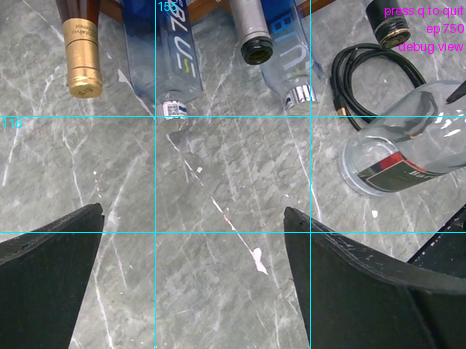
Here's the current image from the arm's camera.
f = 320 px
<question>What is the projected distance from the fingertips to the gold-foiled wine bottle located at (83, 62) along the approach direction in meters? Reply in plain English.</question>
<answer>Approx. 0.161 meters.</answer>
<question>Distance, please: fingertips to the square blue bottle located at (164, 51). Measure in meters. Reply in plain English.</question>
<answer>Looks like 0.232 meters.</answer>
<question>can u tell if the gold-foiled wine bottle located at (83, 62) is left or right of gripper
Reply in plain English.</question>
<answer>Pretty sure it's left.</answer>
